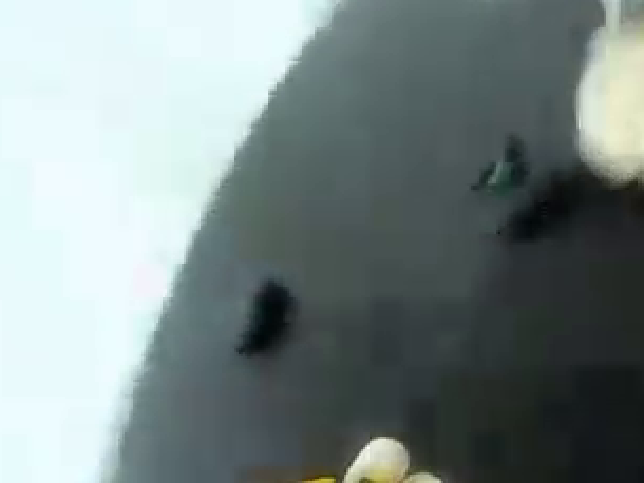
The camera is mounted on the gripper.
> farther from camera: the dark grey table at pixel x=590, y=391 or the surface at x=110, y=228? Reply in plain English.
Of the dark grey table at pixel x=590, y=391 and the surface at x=110, y=228, the one with the larger depth is the surface at x=110, y=228.
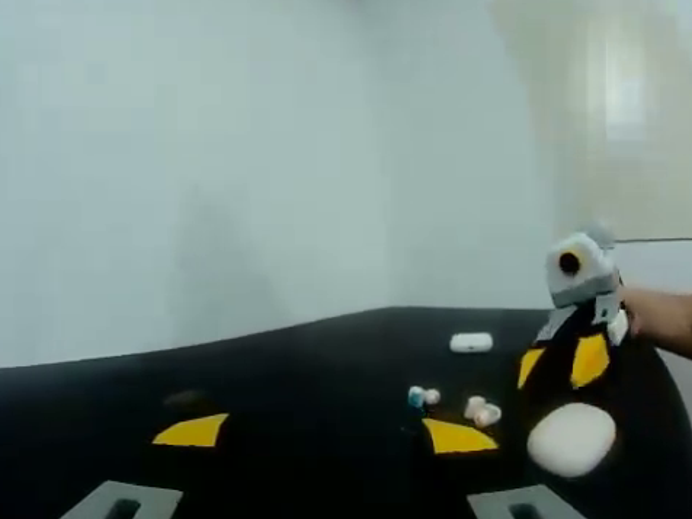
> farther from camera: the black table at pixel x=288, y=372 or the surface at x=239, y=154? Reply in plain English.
Of the black table at pixel x=288, y=372 and the surface at x=239, y=154, the one with the larger depth is the surface at x=239, y=154.
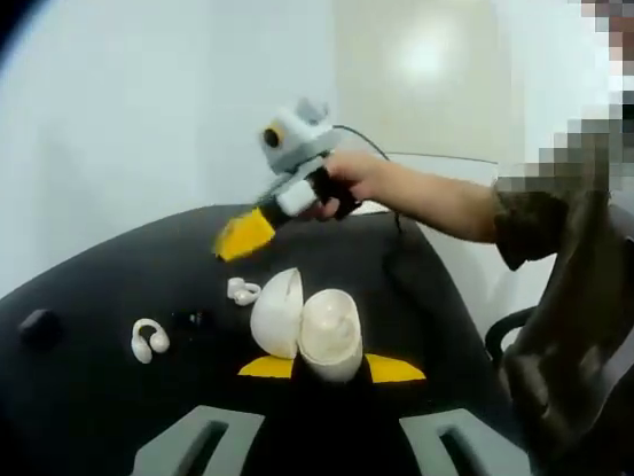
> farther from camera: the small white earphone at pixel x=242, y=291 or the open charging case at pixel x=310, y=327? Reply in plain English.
Of the small white earphone at pixel x=242, y=291 and the open charging case at pixel x=310, y=327, the one with the larger depth is the small white earphone.
